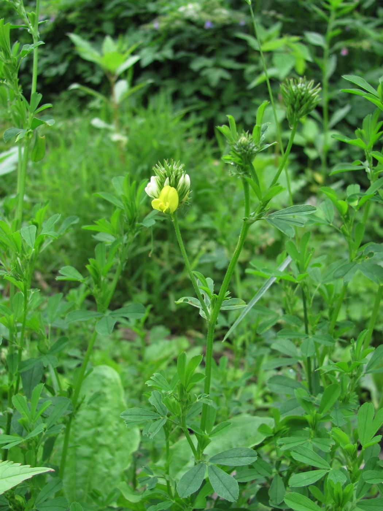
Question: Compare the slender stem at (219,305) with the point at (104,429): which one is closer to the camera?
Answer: The slender stem at (219,305)

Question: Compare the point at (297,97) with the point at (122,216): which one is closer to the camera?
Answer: The point at (297,97)

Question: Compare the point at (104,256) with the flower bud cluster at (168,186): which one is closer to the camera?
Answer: The flower bud cluster at (168,186)

